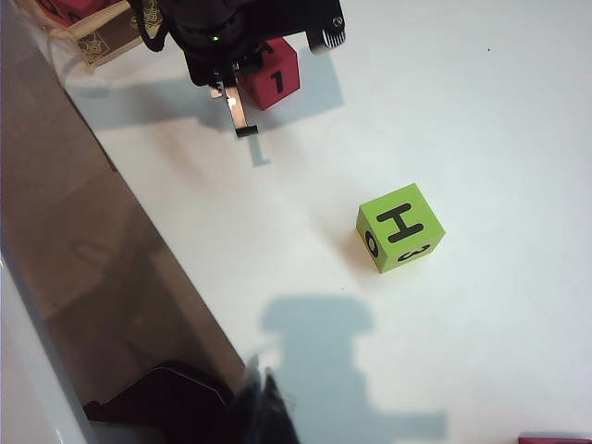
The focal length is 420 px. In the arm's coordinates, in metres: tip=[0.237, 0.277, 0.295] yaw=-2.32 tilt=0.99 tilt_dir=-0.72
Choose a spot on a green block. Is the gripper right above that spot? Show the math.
Green block: at (400, 228)
Going straight down, the gripper lands at: (309, 410)
Offset right in the picture ≈ 0.074 m
Offset up in the picture ≈ 0.133 m
Picture right, in the arm's axes = (cos(yaw), sin(yaw)) = (cos(-2.32), sin(-2.32)) = (-0.681, -0.732)
Picture up, in the arm's axes = (-sin(yaw), cos(yaw)) = (0.732, -0.681)
Move = offset right * picture right + offset up * picture up = 0.074 * (-0.681, -0.732) + 0.133 * (0.732, -0.681) = (0.047, -0.145) m
Goal = tip + move = (0.237, 0.277) + (0.047, -0.145) = (0.284, 0.132) m
Length of the move = sqrt(0.047^2 + (-0.145)^2) = 0.152 m
Lined up (within 0.02 m)? 0.152 >= 0.02, so no
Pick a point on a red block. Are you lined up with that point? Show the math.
Red block: at (276, 80)
Going straight down, the gripper lands at: (309, 410)
Offset right in the picture ≈ -0.035 m
Offset up in the picture ≈ 0.303 m
Picture right, in the arm's axes = (cos(yaw), sin(yaw)) = (cos(-2.32), sin(-2.32)) = (-0.681, -0.732)
Picture up, in the arm's axes = (-sin(yaw), cos(yaw)) = (0.732, -0.681)
Move = offset right * picture right + offset up * picture up = -0.035 * (-0.681, -0.732) + 0.303 * (0.732, -0.681) = (0.246, -0.181) m
Goal = tip + move = (0.237, 0.277) + (0.246, -0.181) = (0.483, 0.096) m
Length of the move = sqrt(0.246^2 + (-0.181)^2) = 0.305 m
Lined up (within 0.02 m)? 0.305 >= 0.02, so no
